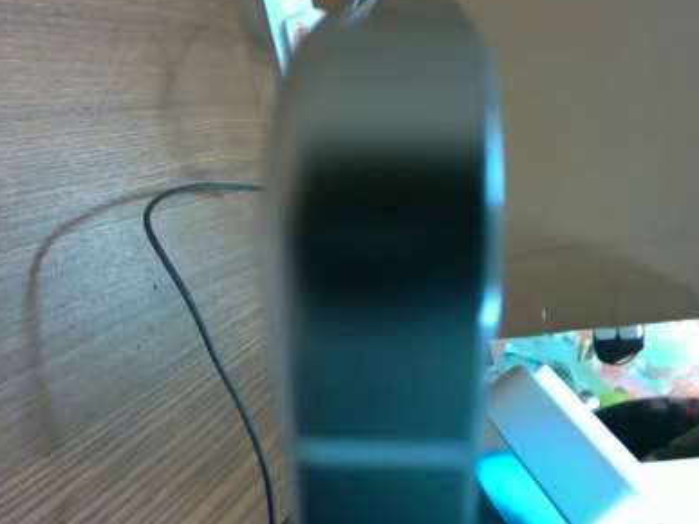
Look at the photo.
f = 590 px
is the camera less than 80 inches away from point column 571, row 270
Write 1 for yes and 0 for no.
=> 1
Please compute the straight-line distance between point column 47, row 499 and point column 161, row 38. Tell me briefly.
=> Approximately 12.4 inches.
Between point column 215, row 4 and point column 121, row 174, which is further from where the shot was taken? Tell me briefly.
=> I'd go with point column 215, row 4.
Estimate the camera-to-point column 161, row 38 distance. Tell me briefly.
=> Estimated at 17.4 inches.
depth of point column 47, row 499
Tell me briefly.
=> About 13.1 inches from the camera.
